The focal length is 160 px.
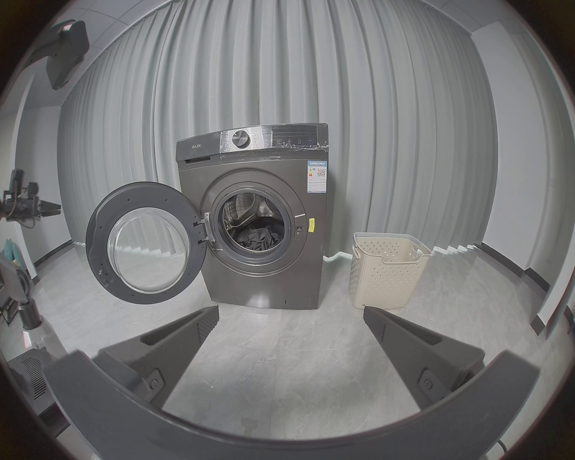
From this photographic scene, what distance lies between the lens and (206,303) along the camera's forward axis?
2.623 feet

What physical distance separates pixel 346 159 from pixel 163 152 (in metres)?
1.432

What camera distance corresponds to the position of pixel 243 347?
0.566 m

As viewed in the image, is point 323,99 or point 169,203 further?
point 323,99

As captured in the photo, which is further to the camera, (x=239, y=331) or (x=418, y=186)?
(x=418, y=186)

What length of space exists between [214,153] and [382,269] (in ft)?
2.768

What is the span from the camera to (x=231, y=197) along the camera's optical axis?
61.7cm

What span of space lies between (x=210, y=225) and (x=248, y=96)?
0.883 m

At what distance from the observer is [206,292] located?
0.887 m

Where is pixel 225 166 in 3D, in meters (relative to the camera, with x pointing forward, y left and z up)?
(0.521, 0.226, 0.229)

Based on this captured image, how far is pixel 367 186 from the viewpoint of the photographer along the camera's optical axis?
3.420 ft

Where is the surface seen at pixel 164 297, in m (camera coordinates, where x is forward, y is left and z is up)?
(0.487, 0.494, -0.270)

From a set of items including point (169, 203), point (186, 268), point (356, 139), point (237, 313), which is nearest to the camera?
point (169, 203)

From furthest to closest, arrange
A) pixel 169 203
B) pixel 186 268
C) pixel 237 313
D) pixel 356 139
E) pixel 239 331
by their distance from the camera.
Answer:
pixel 356 139 → pixel 237 313 → pixel 239 331 → pixel 186 268 → pixel 169 203

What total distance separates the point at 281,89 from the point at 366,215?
1.077m

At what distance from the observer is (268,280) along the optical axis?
69.7 cm

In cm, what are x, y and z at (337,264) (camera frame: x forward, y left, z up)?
(116.5, -38.9, -27.4)

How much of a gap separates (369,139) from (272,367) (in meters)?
1.393

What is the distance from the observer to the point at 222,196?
573 mm

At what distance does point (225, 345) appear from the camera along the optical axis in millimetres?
567

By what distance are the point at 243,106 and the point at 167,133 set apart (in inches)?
26.71

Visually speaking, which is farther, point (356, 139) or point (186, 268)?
point (356, 139)

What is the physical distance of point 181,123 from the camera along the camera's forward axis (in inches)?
35.37
